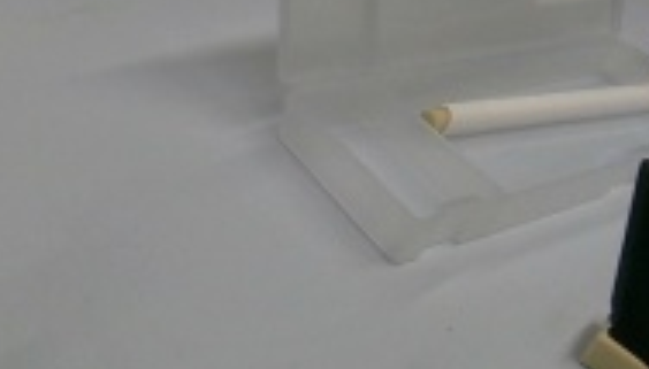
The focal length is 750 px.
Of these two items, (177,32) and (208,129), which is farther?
(177,32)

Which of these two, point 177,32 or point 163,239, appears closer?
point 163,239

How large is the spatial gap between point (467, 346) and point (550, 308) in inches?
1.51

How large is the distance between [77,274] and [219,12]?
0.178 metres

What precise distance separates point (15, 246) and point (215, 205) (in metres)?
0.065

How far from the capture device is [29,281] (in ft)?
0.642

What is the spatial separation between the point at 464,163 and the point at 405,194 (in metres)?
0.028

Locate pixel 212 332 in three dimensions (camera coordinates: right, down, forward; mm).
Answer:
(-31, 40, 202)

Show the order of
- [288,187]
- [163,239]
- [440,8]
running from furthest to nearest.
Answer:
[440,8], [288,187], [163,239]

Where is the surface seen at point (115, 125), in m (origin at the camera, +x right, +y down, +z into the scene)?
(-0.074, -0.021, 0.257)

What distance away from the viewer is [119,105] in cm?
26.7

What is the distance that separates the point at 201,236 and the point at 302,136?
2.44 inches

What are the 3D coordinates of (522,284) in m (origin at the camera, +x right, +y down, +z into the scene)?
(0.062, 0.032, 0.257)

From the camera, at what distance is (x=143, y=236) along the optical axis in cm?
22.1

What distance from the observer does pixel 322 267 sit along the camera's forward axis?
0.767 ft

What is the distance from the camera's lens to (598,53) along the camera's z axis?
403 mm

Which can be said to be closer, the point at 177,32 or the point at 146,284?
the point at 146,284

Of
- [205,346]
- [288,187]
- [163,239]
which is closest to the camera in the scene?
[205,346]

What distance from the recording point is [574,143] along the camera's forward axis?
34.1cm

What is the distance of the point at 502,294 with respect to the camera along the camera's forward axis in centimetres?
25.0

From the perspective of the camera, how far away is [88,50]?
28.9cm

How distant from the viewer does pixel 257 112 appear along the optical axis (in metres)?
0.290
